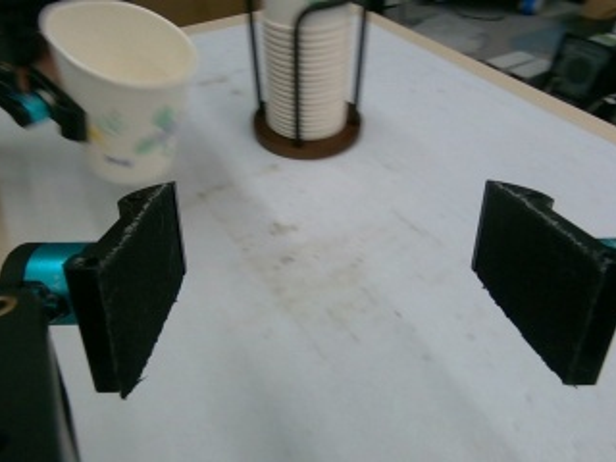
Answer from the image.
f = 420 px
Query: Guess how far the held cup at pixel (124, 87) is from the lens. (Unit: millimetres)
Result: Roughly 213 millimetres.
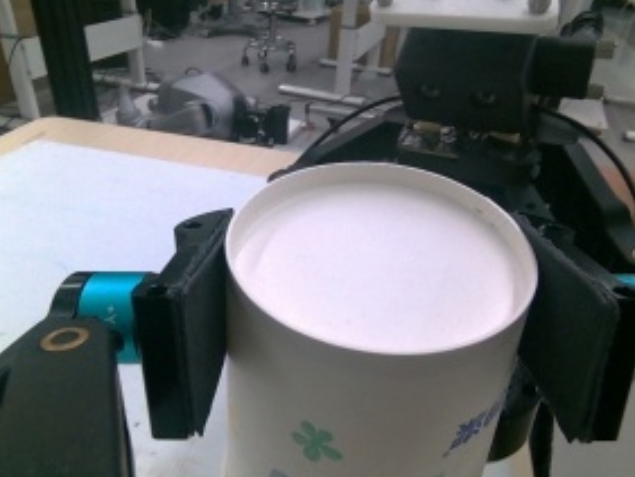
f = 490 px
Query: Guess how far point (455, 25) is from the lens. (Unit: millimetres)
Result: Roughly 142 millimetres.
